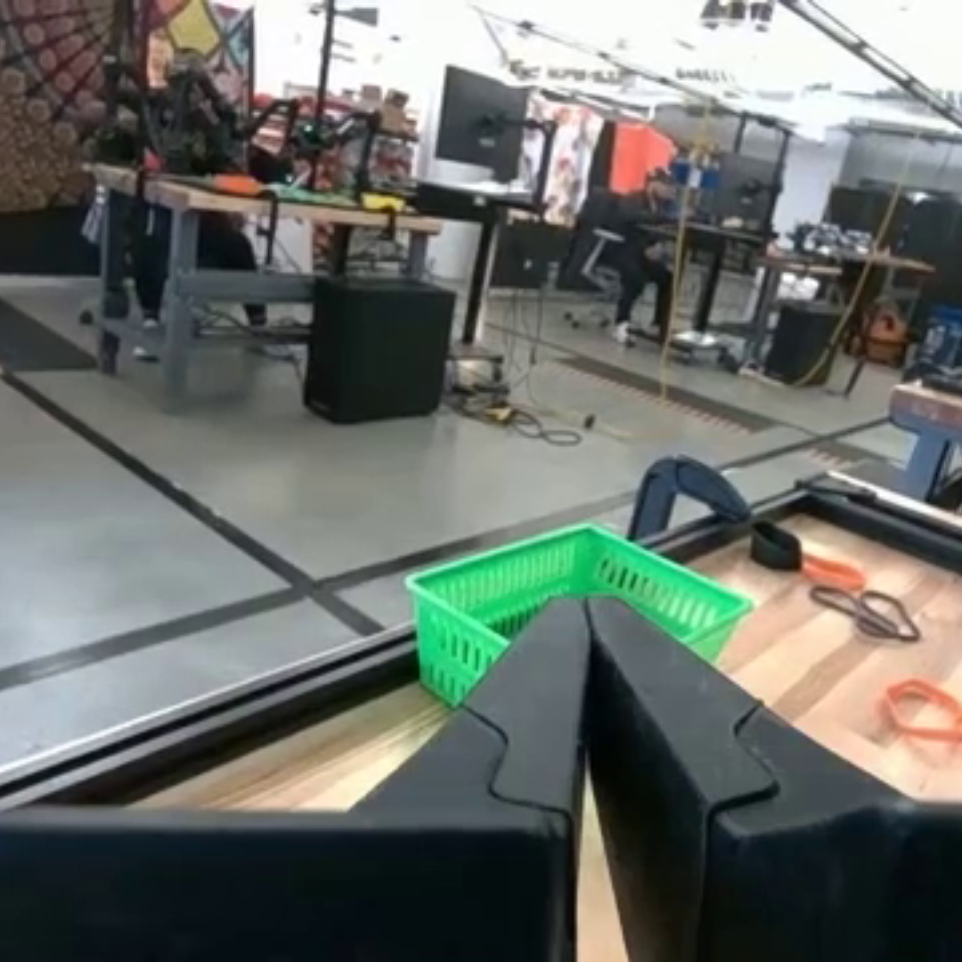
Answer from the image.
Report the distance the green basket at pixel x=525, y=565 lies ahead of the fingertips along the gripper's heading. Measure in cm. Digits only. 33.1
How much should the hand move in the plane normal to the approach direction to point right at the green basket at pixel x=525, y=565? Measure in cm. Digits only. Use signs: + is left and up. [0.4, -14.4]
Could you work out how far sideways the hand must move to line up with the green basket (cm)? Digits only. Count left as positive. 0.4
